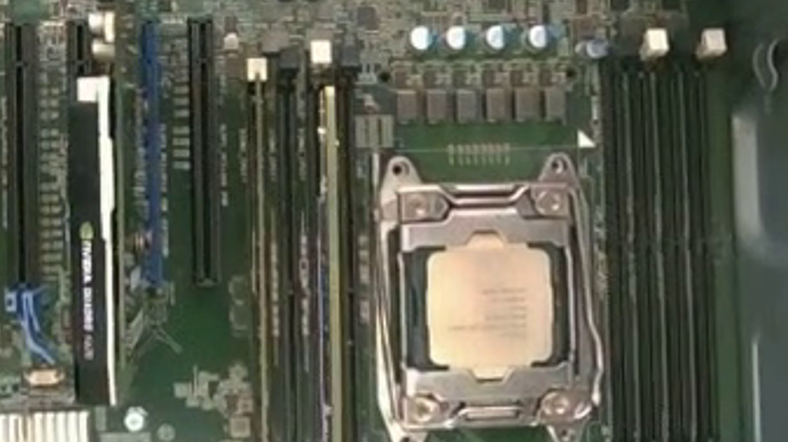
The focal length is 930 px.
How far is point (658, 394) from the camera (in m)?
0.32
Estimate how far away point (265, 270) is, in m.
0.32
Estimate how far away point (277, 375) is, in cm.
31.6
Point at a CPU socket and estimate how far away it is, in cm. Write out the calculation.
Location: (489, 340)
Opposite edges: (487, 184), (490, 427)
Size in the image = √((490 - 487)² + (427 - 184)²) = 243 px
Actual size ≈ 8.3 cm
Depth = focal length × actual size / size in the image = 930 × 8.3 / 243 = 31.8 cm
